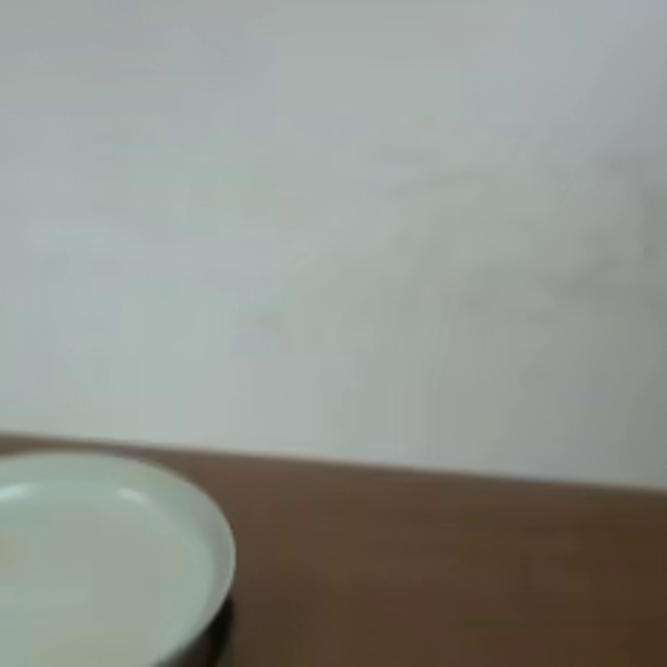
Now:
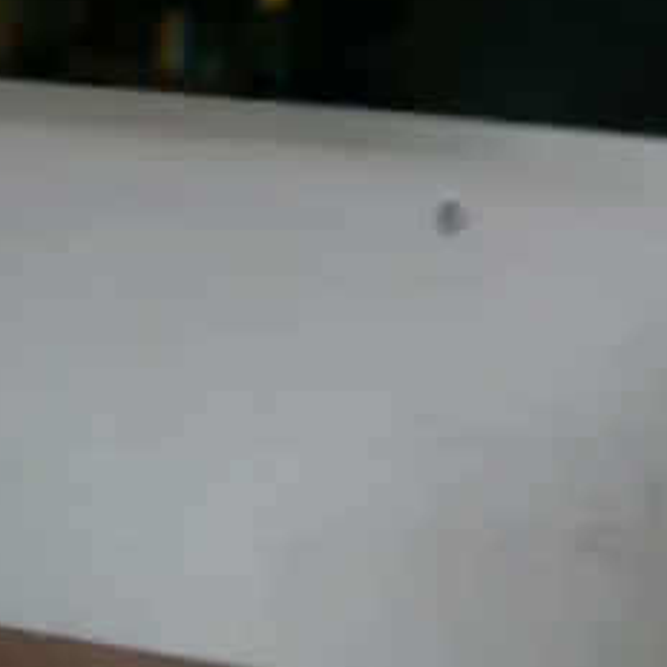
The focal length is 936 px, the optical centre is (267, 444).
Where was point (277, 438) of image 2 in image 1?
[247, 191]
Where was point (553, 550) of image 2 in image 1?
[551, 291]
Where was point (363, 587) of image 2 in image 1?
[350, 352]
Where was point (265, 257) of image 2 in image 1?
out of view
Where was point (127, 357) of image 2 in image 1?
[77, 112]
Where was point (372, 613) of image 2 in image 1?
[361, 380]
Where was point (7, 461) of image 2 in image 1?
out of view
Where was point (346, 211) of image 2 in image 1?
out of view
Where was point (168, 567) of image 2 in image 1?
[141, 349]
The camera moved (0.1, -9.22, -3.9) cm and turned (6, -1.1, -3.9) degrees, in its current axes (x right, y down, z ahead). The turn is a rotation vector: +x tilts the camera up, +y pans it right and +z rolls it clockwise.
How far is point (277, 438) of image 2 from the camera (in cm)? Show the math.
Match in image 1: (247, 191)
Lens distortion: small
With the camera's turn undone = (247, 191) rotated by (-6, 1.1, 3.9) degrees = (279, 293)
Disparity in y = 293 - 438 = -145 px
Pixels from centre = 293 - 444 = -151 px
Depth = (focal length * move down - pixels from centre * move ahead) / disparity = (936 * (-9.22) - (-151) * (-3.9)) / (-145) = (-8629.92 - 588.9) / (-145) = -9218.82 / (-145) = 63.6 cm
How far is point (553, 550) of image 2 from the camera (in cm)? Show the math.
Match in image 1: (551, 291)
Lens distortion: small
With the camera's turn undone = (551, 291) rotated by (-6, 1.1, 3.9) degrees = (574, 410)
Disparity in y = 410 - 550 = -140 px
Pixels from centre = 410 - 444 = -34 px
Depth = (focal length * move down - pixels from centre * move ahead) / disparity = (936 * (-9.22) - (-34) * (-3.9)) / (-140) = (-8629.92 - 132.6) / (-140) = -8762.52 / (-140) = 62.6 cm
